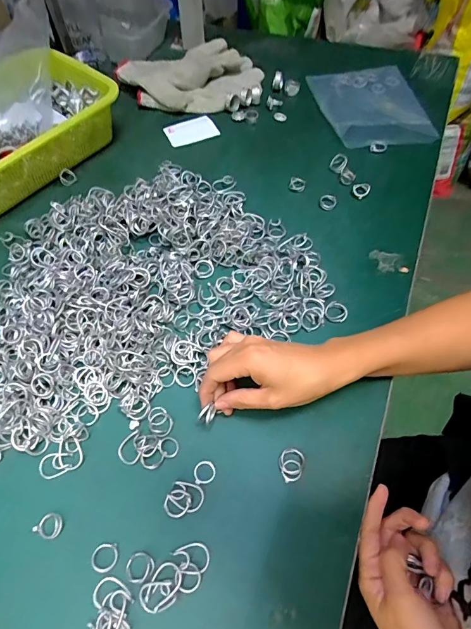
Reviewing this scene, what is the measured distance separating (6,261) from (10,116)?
21.7cm

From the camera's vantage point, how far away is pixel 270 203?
1.660 feet

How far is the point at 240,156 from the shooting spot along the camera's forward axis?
1.882ft

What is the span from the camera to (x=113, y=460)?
12.73 inches

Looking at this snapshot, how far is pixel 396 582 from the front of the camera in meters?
0.25

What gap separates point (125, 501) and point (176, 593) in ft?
0.28

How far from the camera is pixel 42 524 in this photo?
0.29 m

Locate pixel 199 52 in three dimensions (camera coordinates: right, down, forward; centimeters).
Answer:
(-6.6, -46.2, 72.2)

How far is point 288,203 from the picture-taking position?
1.672 feet

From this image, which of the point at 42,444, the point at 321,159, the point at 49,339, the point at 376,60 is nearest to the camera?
the point at 42,444

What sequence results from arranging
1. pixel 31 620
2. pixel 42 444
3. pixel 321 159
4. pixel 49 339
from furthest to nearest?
pixel 321 159
pixel 49 339
pixel 42 444
pixel 31 620

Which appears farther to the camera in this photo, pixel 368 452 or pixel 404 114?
pixel 404 114

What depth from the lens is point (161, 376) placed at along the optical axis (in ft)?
1.20

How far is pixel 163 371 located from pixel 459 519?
0.998 ft

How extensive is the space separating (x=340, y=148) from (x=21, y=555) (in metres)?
0.60

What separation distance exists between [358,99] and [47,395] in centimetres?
59.0

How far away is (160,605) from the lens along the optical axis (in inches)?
10.18

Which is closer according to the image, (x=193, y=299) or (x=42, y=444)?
(x=42, y=444)

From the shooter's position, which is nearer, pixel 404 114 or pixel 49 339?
pixel 49 339

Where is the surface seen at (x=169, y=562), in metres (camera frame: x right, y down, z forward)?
(-0.053, 0.199, 0.275)

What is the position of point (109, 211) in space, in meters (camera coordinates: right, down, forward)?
(-0.157, -0.125, 0.476)

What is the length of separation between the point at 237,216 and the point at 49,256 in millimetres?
231

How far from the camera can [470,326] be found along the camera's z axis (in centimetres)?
33.8
